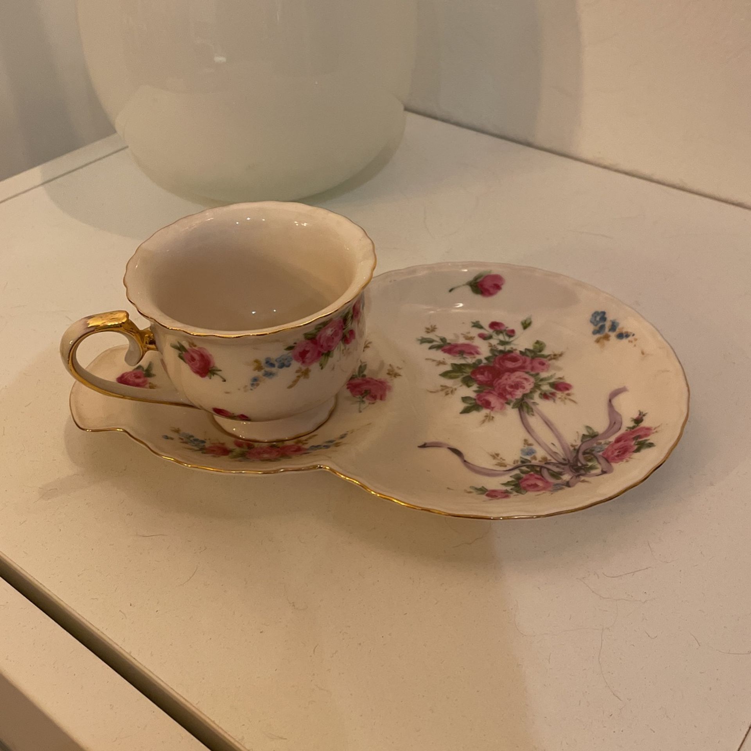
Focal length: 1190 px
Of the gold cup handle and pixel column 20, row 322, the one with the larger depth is pixel column 20, row 322.
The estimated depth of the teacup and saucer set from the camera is 44.2 centimetres.
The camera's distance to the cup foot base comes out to 41.3 centimetres.
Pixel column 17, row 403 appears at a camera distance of 44.6 centimetres.
